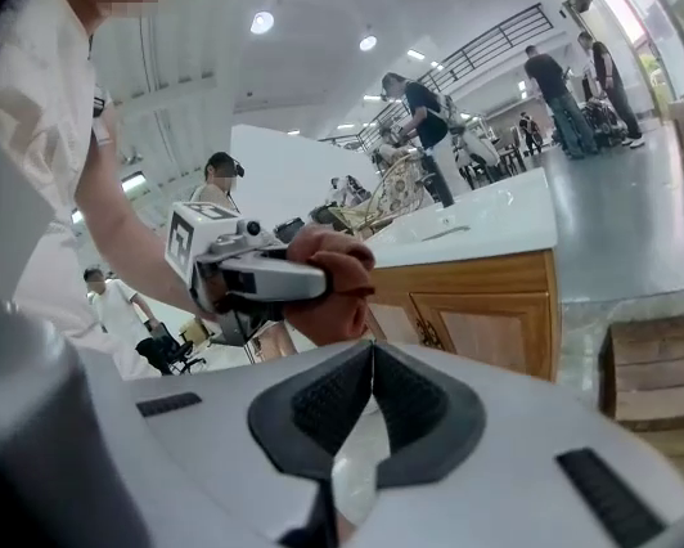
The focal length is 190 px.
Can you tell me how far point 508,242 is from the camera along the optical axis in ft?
0.632

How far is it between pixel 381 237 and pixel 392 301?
276mm

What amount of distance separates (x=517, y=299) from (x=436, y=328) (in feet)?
0.700

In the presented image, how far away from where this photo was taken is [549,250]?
0.155m

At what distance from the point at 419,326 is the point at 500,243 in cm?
30.8

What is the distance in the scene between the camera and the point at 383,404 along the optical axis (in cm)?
10.2

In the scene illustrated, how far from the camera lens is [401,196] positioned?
96.1cm

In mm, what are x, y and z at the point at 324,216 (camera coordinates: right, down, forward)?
(-324, -1014, 3386)

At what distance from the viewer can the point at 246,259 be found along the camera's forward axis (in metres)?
0.180

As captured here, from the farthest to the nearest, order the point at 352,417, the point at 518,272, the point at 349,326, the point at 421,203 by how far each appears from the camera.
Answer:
the point at 421,203 → the point at 518,272 → the point at 349,326 → the point at 352,417

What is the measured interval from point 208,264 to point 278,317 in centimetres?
8.9

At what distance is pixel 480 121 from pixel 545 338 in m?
5.766

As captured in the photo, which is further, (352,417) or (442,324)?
(442,324)

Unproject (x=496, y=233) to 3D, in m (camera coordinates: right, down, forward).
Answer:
(0.225, -0.055, 0.226)

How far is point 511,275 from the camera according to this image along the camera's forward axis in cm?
21.8

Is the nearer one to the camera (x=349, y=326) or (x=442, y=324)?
(x=349, y=326)

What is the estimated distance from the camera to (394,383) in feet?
0.298

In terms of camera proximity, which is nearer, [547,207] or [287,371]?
[287,371]

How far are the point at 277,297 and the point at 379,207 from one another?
897 millimetres

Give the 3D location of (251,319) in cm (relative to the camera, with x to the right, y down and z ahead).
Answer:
(-9.9, 5.0, 20.7)

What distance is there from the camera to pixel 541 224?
16.3 cm

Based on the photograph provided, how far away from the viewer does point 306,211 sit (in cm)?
366.1

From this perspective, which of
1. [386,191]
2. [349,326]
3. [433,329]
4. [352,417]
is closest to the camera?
[352,417]
